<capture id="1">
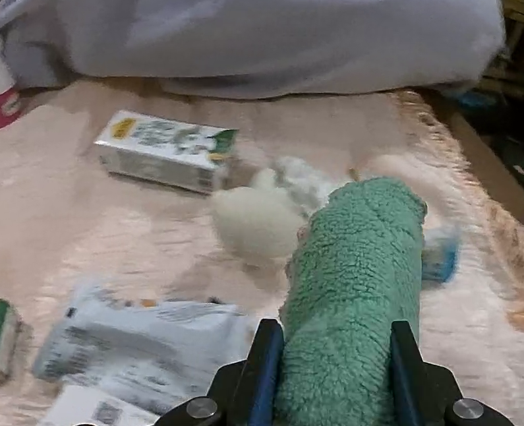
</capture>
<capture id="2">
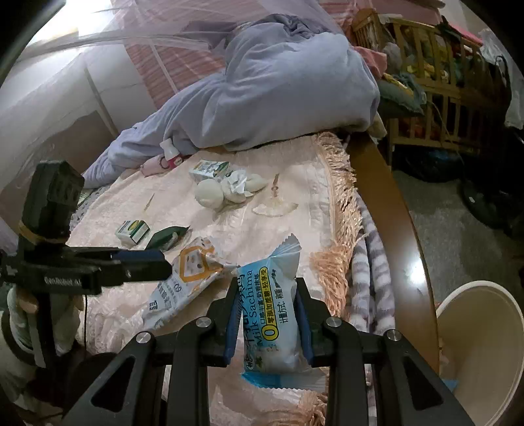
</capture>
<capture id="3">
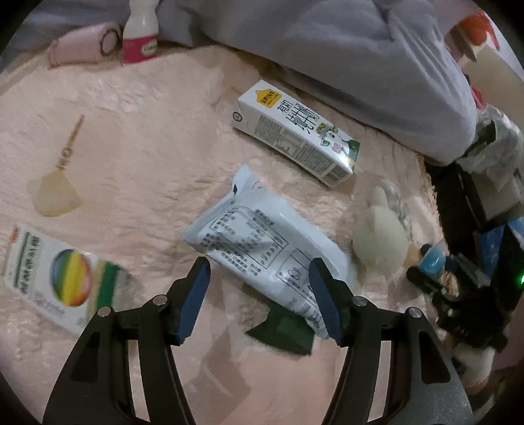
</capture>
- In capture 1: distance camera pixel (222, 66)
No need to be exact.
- From the look of it, pixel (222, 66) is 35 cm from the camera.
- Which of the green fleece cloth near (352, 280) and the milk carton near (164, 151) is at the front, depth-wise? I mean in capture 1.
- In the depth comparison of the green fleece cloth near (352, 280) and the milk carton near (164, 151), the closer one is the green fleece cloth.
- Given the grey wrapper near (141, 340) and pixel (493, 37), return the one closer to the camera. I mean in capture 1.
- Comparing the grey wrapper near (141, 340) and pixel (493, 37), the smaller distance from the camera belongs to the grey wrapper near (141, 340).
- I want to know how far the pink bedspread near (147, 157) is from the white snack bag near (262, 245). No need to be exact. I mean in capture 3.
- Going straight from the pink bedspread near (147, 157) to the white snack bag near (262, 245) covers 12 cm.
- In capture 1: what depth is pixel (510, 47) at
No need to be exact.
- Pixel (510, 47) sits 96 cm from the camera.
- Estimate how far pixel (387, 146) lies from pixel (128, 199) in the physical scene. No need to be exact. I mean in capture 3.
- As the crow flies, pixel (128, 199) to pixel (387, 146) is 30 cm.
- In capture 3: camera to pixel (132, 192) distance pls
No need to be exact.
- The camera depth at pixel (132, 192) is 13 cm.
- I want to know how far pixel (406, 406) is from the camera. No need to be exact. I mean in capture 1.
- The camera is separated from pixel (406, 406) by 8 cm.
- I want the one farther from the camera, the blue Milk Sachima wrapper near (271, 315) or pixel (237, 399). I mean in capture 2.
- Between the blue Milk Sachima wrapper near (271, 315) and pixel (237, 399), the object deeper in the scene is pixel (237, 399).
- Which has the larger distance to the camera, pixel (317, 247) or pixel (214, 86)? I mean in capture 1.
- Checking pixel (317, 247) against pixel (214, 86), the farther from the camera turns out to be pixel (214, 86).
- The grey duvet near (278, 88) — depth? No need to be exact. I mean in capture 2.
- Along the camera's viewing axis, the grey duvet near (278, 88) is 27 cm out.
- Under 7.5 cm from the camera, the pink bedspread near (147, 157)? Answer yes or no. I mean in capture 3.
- no
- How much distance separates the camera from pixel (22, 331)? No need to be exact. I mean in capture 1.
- The depth of pixel (22, 331) is 25 cm.
